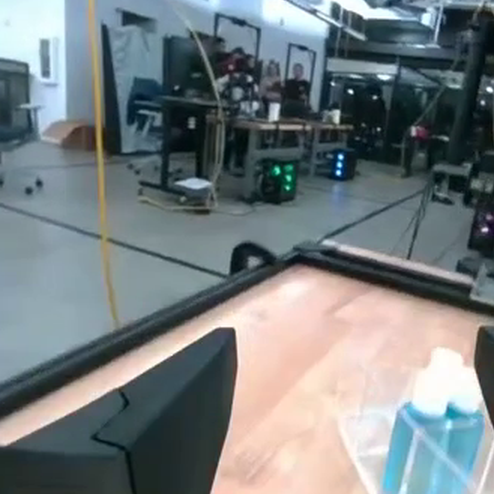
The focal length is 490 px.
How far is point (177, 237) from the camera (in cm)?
311.2
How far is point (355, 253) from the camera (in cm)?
83.2
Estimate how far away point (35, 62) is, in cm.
478.0
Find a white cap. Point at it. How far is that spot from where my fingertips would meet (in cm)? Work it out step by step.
Where the fingertips would meet: at (353, 343), depth ≈ 11.0 cm
White cap: at (466, 389), depth ≈ 31.2 cm
Forward = object depth - fingertip depth = 31.2 - 11.0 = 20.2 cm
Right of the fingertips ≈ 9.1 cm
Down from the fingertips ≈ 6.5 cm
Straight-line distance = √(forward² + right² + down²) = √(20.2² + 9.1² + 6.5²) = 23.1 cm
